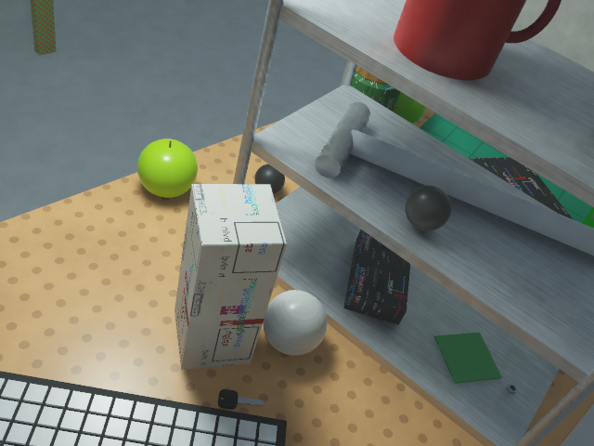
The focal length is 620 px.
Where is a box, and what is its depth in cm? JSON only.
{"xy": [377, 281], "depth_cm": 69.8}
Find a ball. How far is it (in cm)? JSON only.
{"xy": [295, 322], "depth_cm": 60.9}
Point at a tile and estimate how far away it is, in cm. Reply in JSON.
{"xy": [467, 357], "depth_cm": 68.2}
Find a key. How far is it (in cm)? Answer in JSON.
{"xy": [235, 400], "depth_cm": 59.9}
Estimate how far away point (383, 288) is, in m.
0.693
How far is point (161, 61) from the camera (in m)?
2.340
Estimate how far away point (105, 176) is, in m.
1.850
